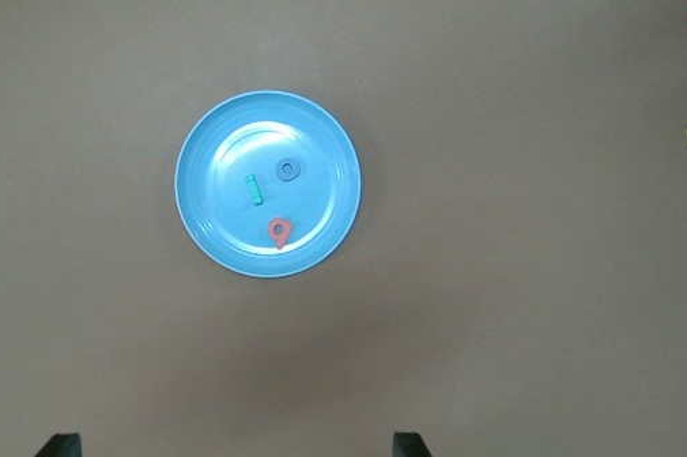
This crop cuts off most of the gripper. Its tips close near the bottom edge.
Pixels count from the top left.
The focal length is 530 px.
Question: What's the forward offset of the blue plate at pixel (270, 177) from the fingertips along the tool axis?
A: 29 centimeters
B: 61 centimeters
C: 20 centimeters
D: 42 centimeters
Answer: D

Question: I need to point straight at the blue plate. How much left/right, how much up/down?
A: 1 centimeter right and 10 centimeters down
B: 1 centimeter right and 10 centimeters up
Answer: B

